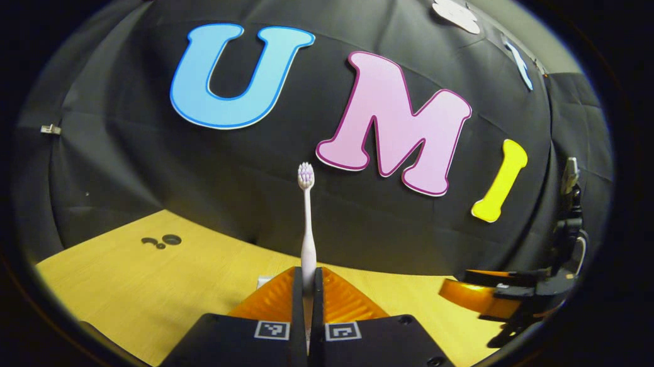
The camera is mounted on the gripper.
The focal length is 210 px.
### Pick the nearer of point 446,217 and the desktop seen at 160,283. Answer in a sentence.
Of the desktop seen at 160,283 and point 446,217, the one nearer the lens is the desktop seen at 160,283.

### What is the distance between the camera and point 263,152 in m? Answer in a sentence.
The photo places point 263,152 at a depth of 0.415m.

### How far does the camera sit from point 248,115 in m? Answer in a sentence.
The estimated depth of point 248,115 from the camera is 0.373m.

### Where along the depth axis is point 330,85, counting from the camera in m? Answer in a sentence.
The distance from the camera to point 330,85 comes out to 0.370m.

